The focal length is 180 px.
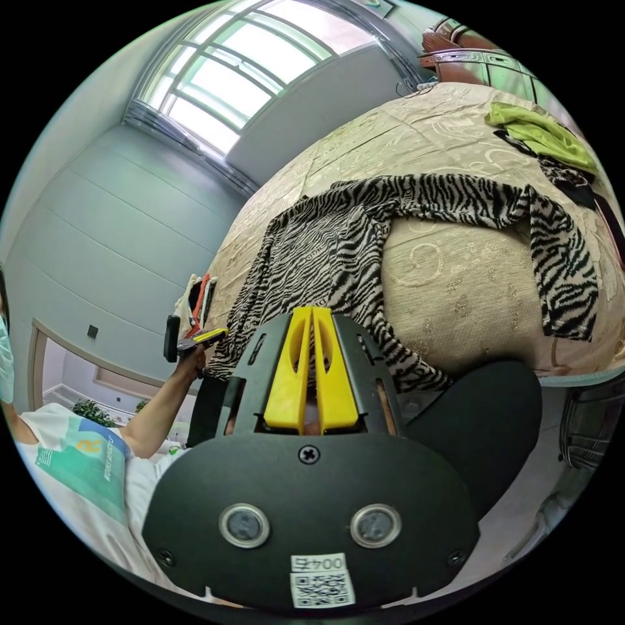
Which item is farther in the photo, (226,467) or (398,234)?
(398,234)

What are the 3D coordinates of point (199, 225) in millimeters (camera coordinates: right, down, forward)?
(-1431, -1161, 1816)

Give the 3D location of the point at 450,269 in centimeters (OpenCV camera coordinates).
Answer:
(21.5, -7.8, 23.5)

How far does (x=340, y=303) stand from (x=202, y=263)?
2.103 metres

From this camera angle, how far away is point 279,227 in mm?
705

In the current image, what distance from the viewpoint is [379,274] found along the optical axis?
1.011ft

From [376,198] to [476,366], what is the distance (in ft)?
1.439

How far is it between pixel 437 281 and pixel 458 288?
39 millimetres

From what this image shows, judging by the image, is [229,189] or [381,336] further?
[229,189]

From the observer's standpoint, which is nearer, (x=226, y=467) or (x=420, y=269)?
(x=226, y=467)

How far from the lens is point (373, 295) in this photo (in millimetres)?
292

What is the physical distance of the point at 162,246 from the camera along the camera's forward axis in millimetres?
1450

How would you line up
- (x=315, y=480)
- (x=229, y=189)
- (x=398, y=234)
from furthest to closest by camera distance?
(x=229, y=189) > (x=398, y=234) > (x=315, y=480)

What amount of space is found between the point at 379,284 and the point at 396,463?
288 mm

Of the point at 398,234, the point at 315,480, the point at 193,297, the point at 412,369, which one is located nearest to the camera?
the point at 315,480

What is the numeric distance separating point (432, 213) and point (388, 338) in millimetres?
275

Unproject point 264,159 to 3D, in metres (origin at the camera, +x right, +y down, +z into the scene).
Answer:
(-0.737, -2.330, 1.997)

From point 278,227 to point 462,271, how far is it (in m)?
0.698

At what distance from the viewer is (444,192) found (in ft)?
0.872

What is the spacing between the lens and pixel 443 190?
26.6 centimetres

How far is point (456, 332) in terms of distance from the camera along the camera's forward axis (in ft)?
0.701

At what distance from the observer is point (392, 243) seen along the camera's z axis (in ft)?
1.107

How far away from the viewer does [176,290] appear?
1551mm
